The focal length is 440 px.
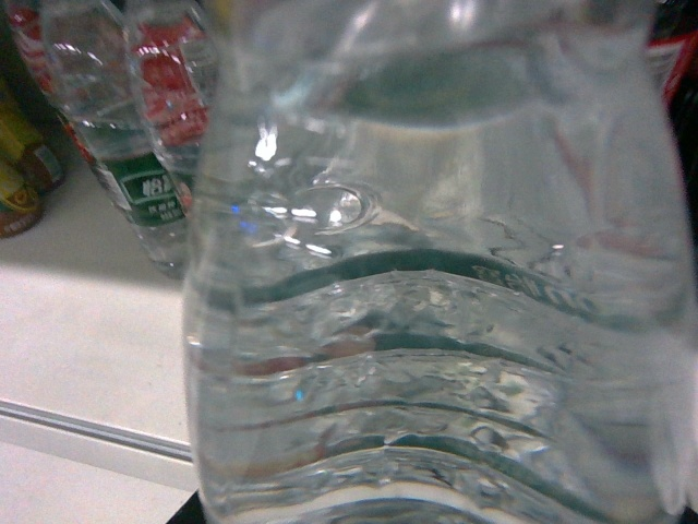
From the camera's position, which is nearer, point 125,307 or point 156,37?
point 156,37

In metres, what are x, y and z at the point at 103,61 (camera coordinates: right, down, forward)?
(-0.140, -0.118, 0.240)

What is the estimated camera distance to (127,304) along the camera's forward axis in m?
0.340

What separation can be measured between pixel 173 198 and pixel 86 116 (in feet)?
0.221

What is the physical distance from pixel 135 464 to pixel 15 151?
1.089 ft

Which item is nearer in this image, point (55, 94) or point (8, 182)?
point (55, 94)

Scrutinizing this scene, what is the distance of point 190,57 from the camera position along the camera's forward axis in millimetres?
213

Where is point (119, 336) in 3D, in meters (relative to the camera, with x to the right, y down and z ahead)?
(-0.173, 0.047, 0.317)

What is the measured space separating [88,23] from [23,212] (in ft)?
0.835

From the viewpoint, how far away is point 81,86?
24.8cm

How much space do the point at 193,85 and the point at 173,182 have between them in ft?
0.201

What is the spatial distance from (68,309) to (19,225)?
0.135m

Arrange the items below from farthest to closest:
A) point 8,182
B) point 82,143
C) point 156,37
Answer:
point 8,182 > point 82,143 > point 156,37

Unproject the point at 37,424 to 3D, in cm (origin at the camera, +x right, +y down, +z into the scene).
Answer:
(-20.5, 9.7, 27.9)

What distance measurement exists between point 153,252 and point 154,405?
11.8cm

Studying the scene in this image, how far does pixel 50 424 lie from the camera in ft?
0.909

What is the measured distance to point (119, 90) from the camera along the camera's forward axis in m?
0.247

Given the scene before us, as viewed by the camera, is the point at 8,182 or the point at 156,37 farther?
the point at 8,182

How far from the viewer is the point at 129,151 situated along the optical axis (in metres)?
0.267

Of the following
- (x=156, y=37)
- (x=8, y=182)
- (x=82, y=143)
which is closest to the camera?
(x=156, y=37)

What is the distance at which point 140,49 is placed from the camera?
0.214 meters

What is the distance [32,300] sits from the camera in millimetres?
354

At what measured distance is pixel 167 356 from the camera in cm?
30.0
